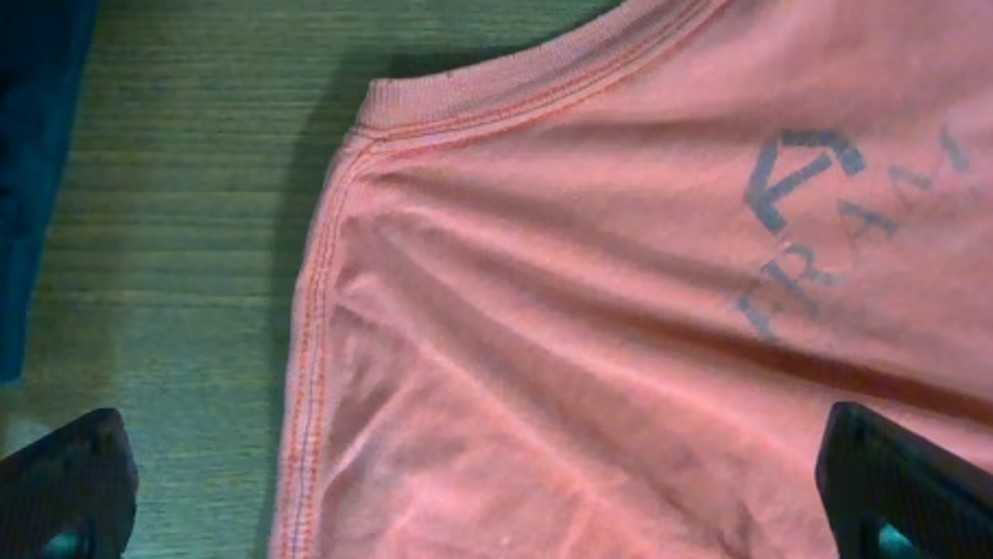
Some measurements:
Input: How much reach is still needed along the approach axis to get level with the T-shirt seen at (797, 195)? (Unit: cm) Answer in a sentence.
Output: The approach-axis offset between the TCP and the T-shirt seen at (797, 195) is 13.9 centimeters.
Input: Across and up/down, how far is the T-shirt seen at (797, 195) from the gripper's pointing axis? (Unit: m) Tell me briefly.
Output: You'd move 0.105 meters to the right and 0.031 meters down.
